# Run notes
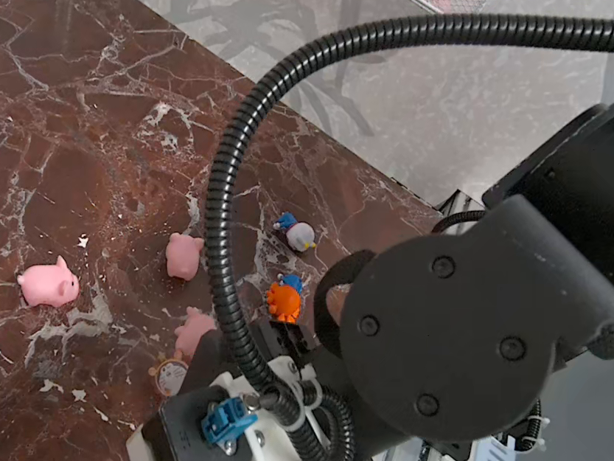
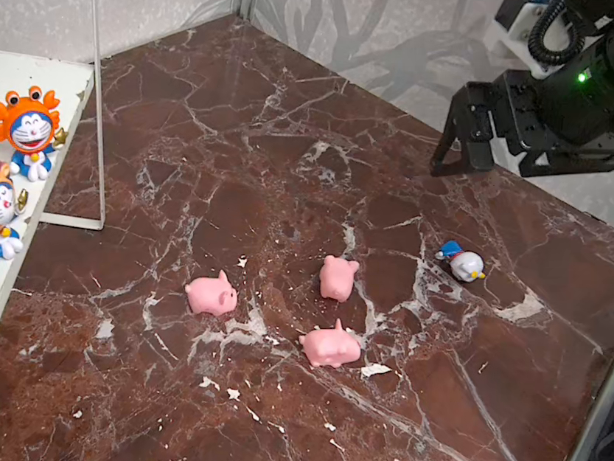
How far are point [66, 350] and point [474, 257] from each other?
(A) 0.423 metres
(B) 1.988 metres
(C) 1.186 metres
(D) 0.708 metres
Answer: A
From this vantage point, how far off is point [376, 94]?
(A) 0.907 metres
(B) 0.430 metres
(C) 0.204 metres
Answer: A
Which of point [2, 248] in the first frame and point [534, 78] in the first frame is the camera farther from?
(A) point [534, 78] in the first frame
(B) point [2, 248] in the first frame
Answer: A
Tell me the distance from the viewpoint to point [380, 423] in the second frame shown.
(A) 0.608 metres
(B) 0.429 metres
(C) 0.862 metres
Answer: B
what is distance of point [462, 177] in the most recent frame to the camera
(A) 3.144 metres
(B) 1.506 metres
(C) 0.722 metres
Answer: C
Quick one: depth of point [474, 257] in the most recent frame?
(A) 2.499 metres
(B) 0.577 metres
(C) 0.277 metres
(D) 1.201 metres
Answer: B
